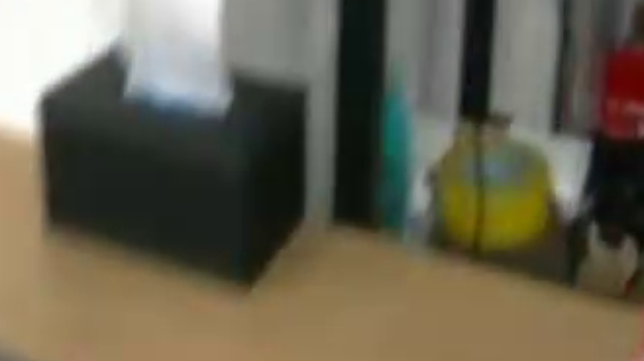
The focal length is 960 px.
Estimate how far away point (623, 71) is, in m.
2.585
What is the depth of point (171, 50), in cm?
80.2
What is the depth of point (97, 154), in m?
0.805
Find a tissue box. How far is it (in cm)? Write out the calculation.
Position in the image: (189, 189)
Edges: (43, 143), (303, 189)
Apparent size = sqrt((303 - 43)^2 + (189 - 143)^2) = 264 px
True size ≈ 22.6 cm
Distance from the camera = focal length * true size / apparent size = 960 * 22.6 / 264 = 82.2 cm
